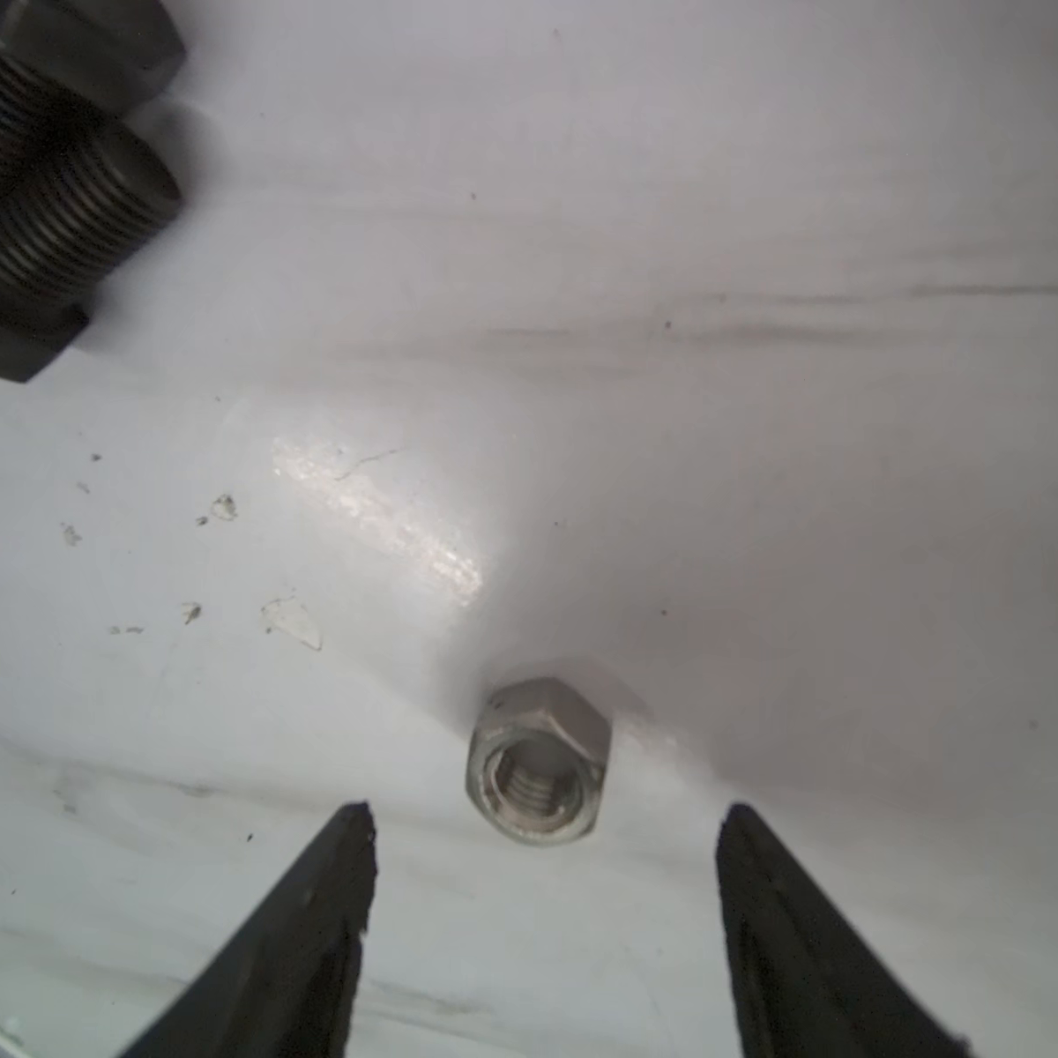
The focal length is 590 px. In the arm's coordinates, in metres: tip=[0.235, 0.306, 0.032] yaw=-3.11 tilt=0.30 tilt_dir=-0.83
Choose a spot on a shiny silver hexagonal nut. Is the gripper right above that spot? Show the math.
Shiny silver hexagonal nut: pixel (540, 733)
Spot straight below the gripper: (557, 819)
Gap right in the picture ≈ -0.003 m
Gap up in the picture ≈ 0.015 m
Picture right, in the arm's axes = (cos(yaw), sin(yaw)) = (cos(-3.11), sin(-3.11)) = (-1.000, -0.032)
Picture up, in the arm's axes = (-sin(yaw), cos(yaw)) = (0.032, -1.000)
Move = gap right · picture right + gap up · picture up = -0.003 · (-1.000, -0.032) + 0.015 · (0.032, -1.000) = (0.003, -0.015) m
Goal = tip + move = (0.235, 0.306) + (0.003, -0.015) = (0.238, 0.291) m
Distance to move = √(0.003² + (-0.015)²) = 0.015 m
Lined up (within 0.02 m)? 0.015 < 0.02, so yes
